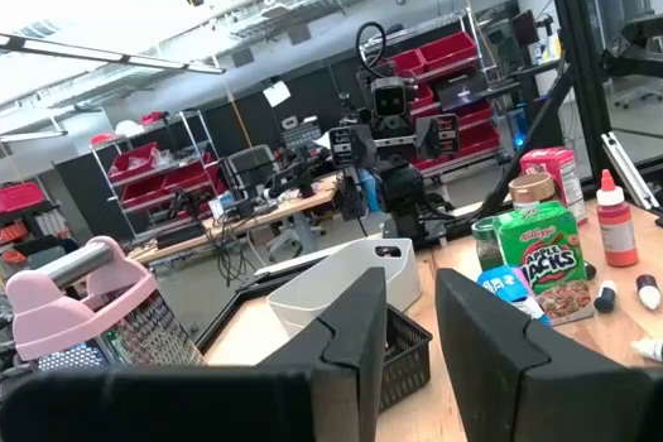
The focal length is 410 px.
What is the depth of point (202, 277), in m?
4.033
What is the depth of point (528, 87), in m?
3.803
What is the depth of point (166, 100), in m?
4.653
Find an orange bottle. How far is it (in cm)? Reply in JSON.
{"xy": [614, 207], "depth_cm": 47.7}
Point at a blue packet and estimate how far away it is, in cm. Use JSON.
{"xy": [501, 279], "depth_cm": 29.6}
